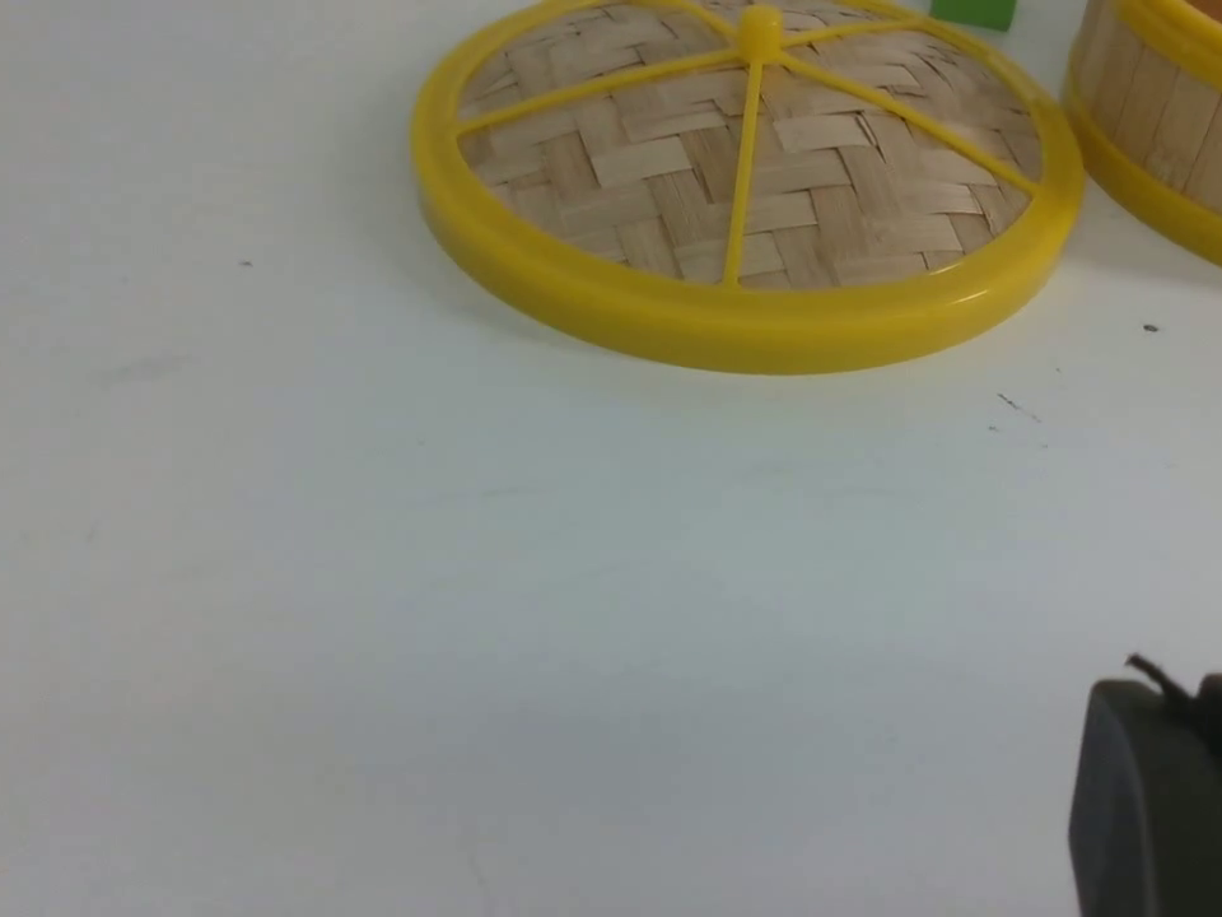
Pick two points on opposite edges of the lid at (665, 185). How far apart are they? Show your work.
True size ~ 20.3 cm
Edge pixels: (423, 185), (1081, 185)
Size in the image = 1081 - 423 = 658 px
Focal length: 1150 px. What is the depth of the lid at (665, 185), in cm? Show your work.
Depth = focal length * true size / size in the image = 1150 * 20.3 / 658 = 35.5 cm
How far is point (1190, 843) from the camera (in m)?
0.088
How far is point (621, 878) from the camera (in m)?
0.209
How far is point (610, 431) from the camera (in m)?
0.293
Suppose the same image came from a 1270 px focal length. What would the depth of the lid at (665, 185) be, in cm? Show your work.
Depth = focal length * true size / size in the image = 1270 * 20.3 / 658 = 39.2 cm
